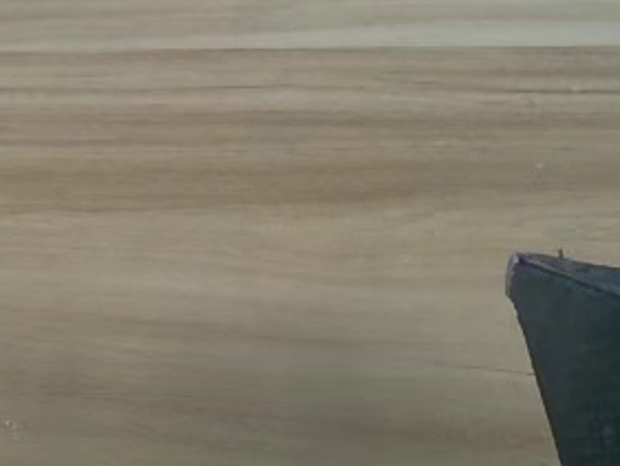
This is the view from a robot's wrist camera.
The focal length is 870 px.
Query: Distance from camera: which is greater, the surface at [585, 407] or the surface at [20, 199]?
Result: That would be the surface at [20, 199].
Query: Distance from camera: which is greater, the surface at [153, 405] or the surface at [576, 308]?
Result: That would be the surface at [153, 405].
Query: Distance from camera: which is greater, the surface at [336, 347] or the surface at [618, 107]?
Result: That would be the surface at [618, 107].
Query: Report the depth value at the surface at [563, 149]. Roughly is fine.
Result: 224 mm from the camera.
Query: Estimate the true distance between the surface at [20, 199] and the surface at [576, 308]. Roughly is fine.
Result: ~158 mm
